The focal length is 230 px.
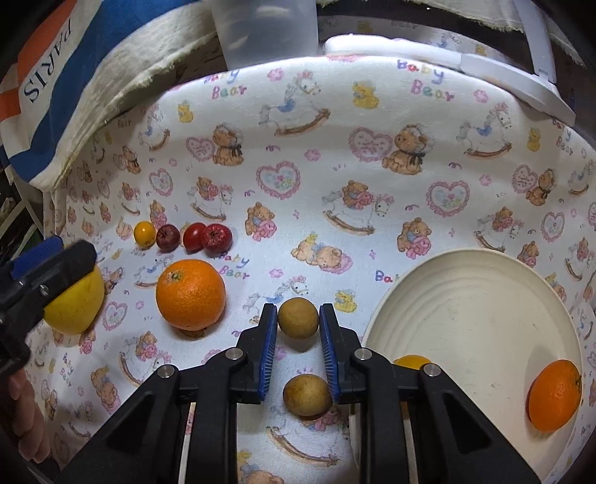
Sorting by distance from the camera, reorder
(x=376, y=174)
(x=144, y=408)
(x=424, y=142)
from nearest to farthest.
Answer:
(x=144, y=408) → (x=424, y=142) → (x=376, y=174)

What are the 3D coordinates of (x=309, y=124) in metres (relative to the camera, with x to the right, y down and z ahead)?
(0.008, -0.083, 0.134)

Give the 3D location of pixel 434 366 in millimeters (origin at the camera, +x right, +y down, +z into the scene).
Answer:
(51, 43, 66)

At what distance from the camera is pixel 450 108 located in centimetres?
9.7

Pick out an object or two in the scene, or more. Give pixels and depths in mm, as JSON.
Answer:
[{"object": "white plate", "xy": [465, 309], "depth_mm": 127}, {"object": "small brown fruit", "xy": [298, 317], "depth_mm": 120}]

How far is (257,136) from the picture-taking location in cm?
14.8

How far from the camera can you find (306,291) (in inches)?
6.44

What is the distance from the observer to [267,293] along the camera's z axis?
0.541 ft

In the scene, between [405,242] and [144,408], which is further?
[405,242]

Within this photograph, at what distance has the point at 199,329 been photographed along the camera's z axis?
13.7 centimetres

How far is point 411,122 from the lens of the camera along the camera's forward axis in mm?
114

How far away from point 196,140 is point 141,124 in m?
0.07

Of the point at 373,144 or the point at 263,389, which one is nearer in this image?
the point at 263,389

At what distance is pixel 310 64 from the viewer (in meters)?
0.11

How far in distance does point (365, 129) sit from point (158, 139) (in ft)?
0.57

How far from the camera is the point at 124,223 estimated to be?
0.815 feet

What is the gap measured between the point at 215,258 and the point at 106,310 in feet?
0.43

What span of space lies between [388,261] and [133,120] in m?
0.27
